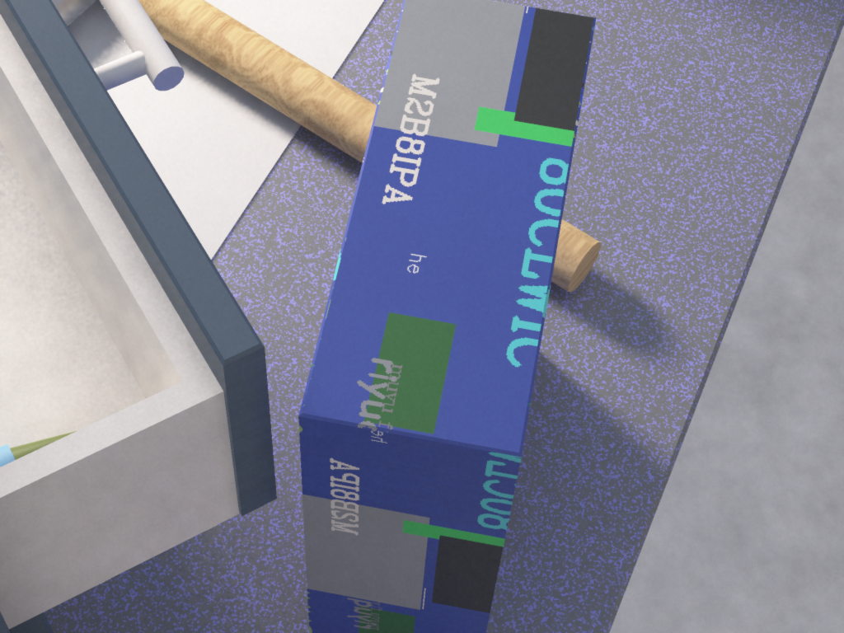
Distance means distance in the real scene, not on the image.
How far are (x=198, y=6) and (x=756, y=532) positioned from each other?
1.097m

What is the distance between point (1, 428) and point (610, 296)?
0.291m

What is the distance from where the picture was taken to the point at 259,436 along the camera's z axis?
0.474m

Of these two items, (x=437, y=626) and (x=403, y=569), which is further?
(x=437, y=626)

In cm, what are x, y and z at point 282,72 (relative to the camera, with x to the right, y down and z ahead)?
(-6.2, -10.7, 74.0)

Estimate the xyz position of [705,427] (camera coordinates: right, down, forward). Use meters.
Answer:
(0.297, 0.116, 1.757)

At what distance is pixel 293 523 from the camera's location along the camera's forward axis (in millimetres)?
656

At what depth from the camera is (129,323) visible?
1.606ft

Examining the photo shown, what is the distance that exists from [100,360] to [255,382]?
0.105 m

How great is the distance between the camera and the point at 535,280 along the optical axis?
47.4cm

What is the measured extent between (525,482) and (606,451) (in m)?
0.036

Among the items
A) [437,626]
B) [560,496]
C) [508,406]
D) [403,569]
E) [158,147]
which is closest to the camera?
[508,406]

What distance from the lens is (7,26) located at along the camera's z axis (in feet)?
1.667

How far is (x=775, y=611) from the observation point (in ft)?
5.424

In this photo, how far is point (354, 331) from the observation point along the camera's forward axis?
1.520ft

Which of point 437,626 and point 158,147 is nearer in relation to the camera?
point 437,626

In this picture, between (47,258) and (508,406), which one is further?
(47,258)

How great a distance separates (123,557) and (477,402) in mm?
121

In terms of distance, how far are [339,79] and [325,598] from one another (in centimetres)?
29.5

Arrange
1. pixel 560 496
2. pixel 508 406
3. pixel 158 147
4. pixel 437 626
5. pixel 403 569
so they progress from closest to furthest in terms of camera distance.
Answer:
pixel 508 406, pixel 403 569, pixel 437 626, pixel 560 496, pixel 158 147

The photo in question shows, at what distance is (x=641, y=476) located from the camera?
67.2cm

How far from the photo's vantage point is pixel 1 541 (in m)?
0.446

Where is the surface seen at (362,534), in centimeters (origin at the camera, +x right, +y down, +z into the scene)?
(-1.8, 6.6, 50.8)
